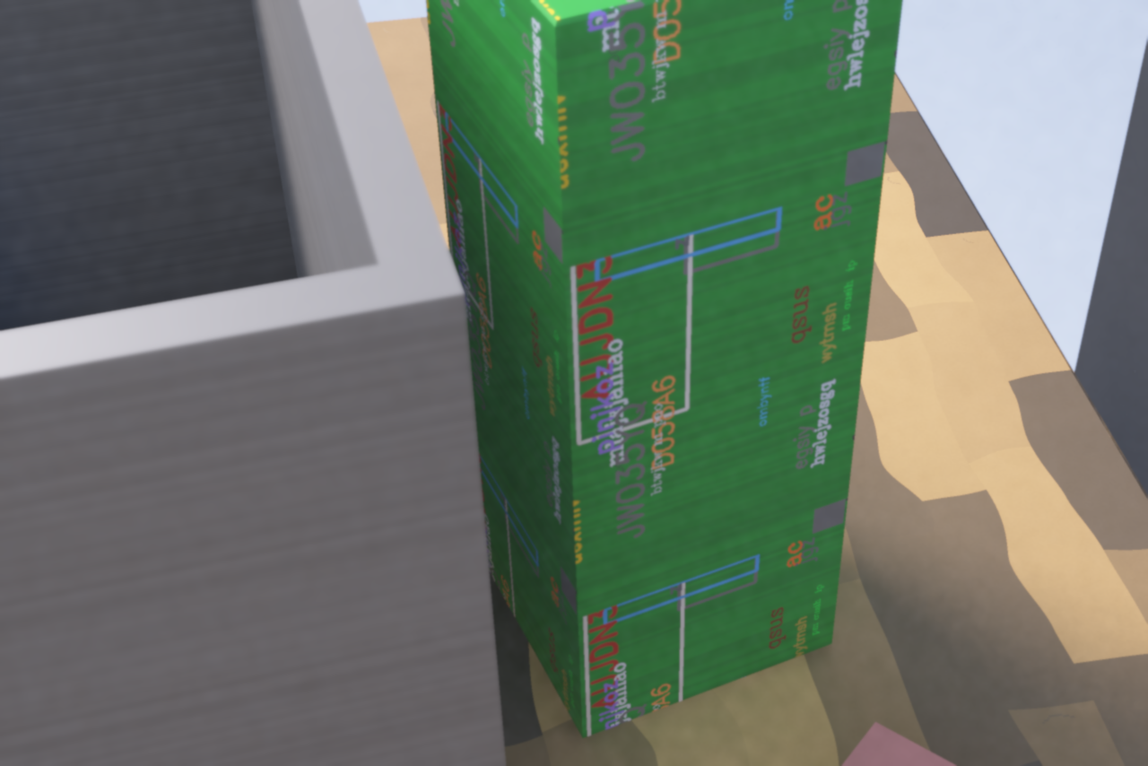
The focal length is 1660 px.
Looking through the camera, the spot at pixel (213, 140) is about 51.2 cm away.
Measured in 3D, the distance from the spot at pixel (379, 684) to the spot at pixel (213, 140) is 30.1 cm.
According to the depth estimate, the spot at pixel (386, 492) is 22.5 cm from the camera.
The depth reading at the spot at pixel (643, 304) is 34.3 cm.
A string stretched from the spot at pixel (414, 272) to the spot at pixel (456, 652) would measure 6.7 cm.
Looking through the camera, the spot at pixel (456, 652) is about 24.9 cm away.
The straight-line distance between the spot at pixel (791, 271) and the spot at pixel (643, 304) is 3.5 cm.
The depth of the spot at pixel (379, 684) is 24.9 cm.
